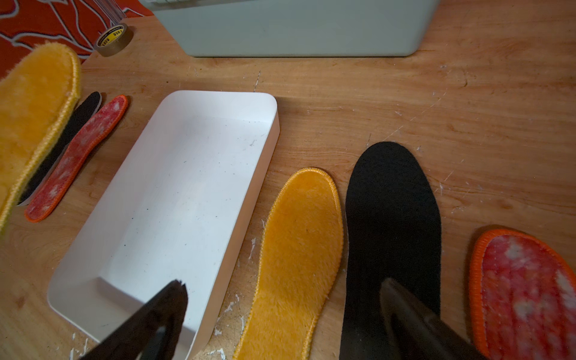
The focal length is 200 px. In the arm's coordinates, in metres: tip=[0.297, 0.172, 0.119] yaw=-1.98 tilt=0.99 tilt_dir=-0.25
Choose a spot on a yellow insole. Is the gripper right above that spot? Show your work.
Yellow insole: pixel (302, 240)
Spot straight below the gripper: (310, 293)
Error right in the picture ≈ -0.006 m
Error up in the picture ≈ 0.043 m
Picture right, in the arm's axes = (cos(yaw), sin(yaw)) = (cos(-1.98), sin(-1.98)) = (-0.398, -0.917)
Picture up, in the arm's axes = (-sin(yaw), cos(yaw)) = (0.917, -0.398)
Move = error right · picture right + error up · picture up = -0.006 · (-0.398, -0.917) + 0.043 · (0.917, -0.398) = (0.042, -0.012) m
Target = tip + move = (0.297, 0.172) + (0.042, -0.012) = (0.339, 0.160) m
Length of the move = √(0.042² + (-0.012)²) = 0.044 m
Lined up (within 0.02 m)? 0.044 ≥ 0.02, so no
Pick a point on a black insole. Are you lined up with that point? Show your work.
Black insole: pixel (393, 214)
Spot straight below the gripper: (310, 293)
Error right in the picture ≈ 0.082 m
Error up in the picture ≈ 0.062 m
Picture right, in the arm's axes = (cos(yaw), sin(yaw)) = (cos(-1.98), sin(-1.98)) = (-0.398, -0.917)
Picture up, in the arm's axes = (-sin(yaw), cos(yaw)) = (0.917, -0.398)
Move = error right · picture right + error up · picture up = 0.082 · (-0.398, -0.917) + 0.062 · (0.917, -0.398) = (0.024, -0.100) m
Target = tip + move = (0.297, 0.172) + (0.024, -0.100) = (0.321, 0.072) m
Length of the move = √(0.024² + (-0.100)²) = 0.103 m
Lined up (within 0.02 m)? 0.103 ≥ 0.02, so no
